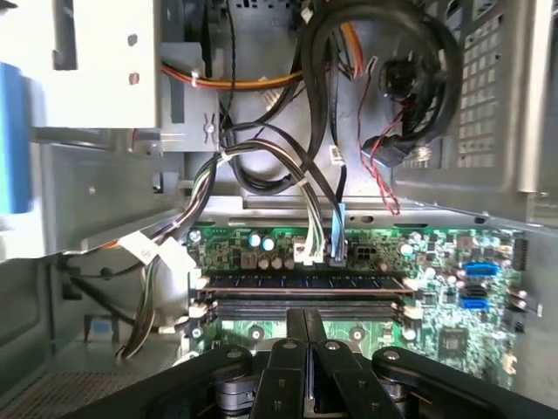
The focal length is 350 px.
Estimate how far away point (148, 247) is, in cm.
21.6
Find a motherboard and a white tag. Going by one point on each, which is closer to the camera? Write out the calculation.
Motherboard: pixel (467, 301), depth ≈ 24.5 cm
White tag: pixel (136, 242), depth ≈ 21.5 cm
Compare the depths: 21.5 < 24.5
Closer to the camera: white tag
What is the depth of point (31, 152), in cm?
9.6
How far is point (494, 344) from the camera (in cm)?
25.5
